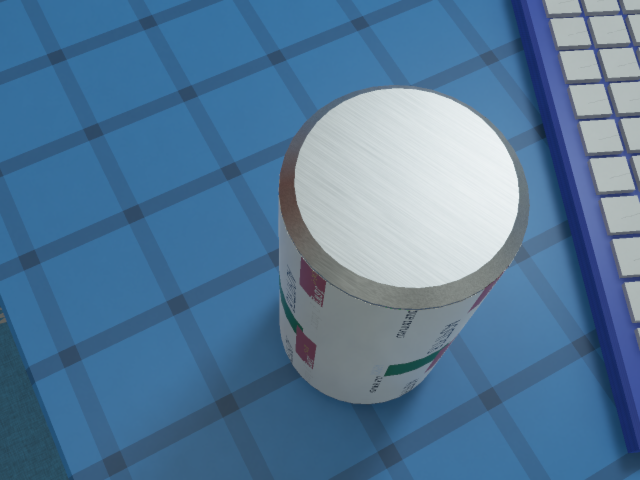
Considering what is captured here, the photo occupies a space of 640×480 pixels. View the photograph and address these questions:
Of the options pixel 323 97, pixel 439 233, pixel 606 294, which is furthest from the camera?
pixel 323 97

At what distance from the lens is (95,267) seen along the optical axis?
0.31 metres

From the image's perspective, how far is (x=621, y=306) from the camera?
296 millimetres

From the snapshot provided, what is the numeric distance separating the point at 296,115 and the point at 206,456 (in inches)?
6.12

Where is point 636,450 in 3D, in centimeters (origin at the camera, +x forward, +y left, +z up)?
(27.8, -11.8, -7.9)

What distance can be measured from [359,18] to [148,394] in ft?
0.67

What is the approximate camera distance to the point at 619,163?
32.0cm

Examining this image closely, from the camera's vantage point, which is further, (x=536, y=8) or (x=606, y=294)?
(x=536, y=8)

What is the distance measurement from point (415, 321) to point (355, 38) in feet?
0.68

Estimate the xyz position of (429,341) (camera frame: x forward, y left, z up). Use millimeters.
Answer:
(214, -31, -29)

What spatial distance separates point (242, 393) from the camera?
289 mm

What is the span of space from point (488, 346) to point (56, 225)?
0.613ft

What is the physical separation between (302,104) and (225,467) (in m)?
0.16

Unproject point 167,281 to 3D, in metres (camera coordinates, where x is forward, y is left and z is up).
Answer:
(0.306, 0.063, -0.017)

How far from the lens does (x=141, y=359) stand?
29.3 centimetres

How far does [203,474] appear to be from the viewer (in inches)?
10.88

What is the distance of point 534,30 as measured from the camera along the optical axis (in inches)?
13.82

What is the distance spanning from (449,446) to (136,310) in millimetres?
135

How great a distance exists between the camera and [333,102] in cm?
20.4

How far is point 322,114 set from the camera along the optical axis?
0.655 feet

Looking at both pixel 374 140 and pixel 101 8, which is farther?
pixel 101 8

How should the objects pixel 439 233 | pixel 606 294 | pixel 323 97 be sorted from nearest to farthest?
pixel 439 233 → pixel 606 294 → pixel 323 97
